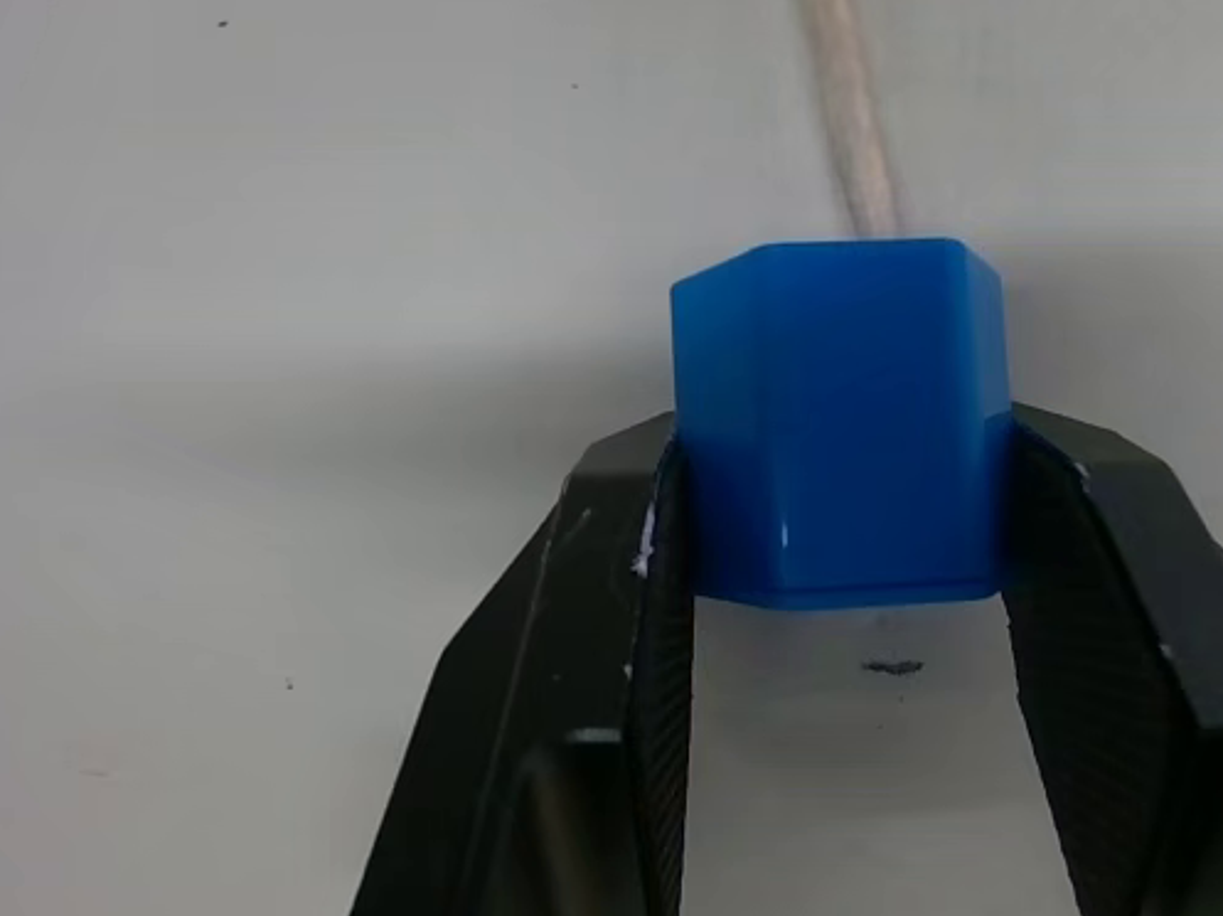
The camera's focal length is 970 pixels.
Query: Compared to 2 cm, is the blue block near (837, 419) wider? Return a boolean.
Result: True
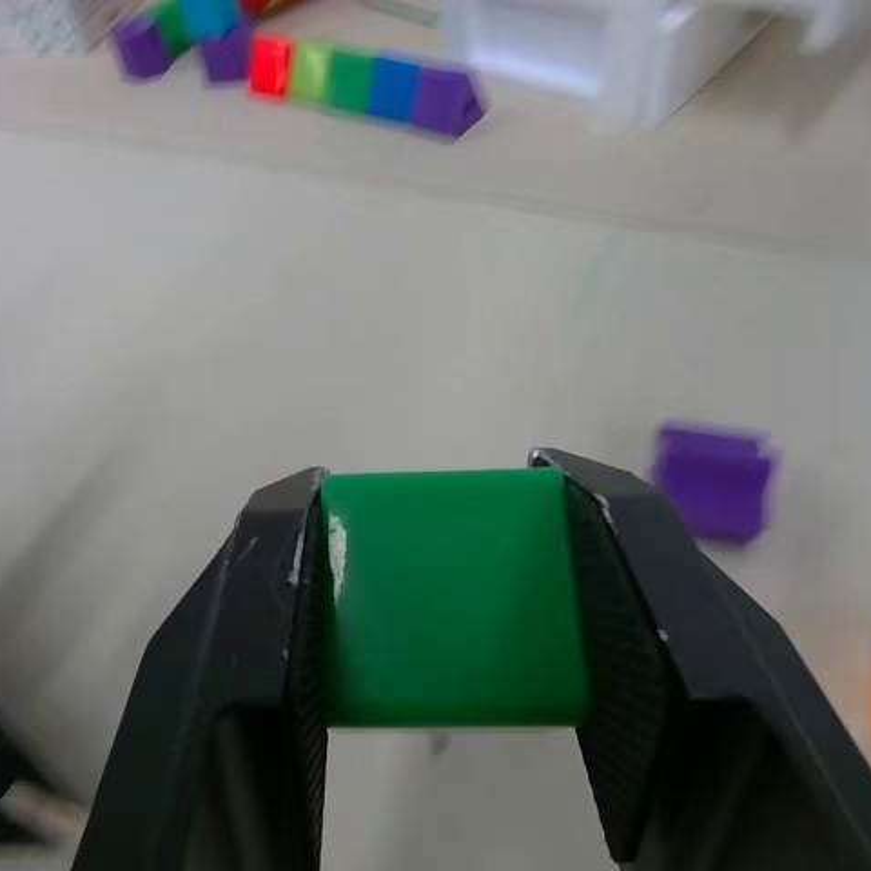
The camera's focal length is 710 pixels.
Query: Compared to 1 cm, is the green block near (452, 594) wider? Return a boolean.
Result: True
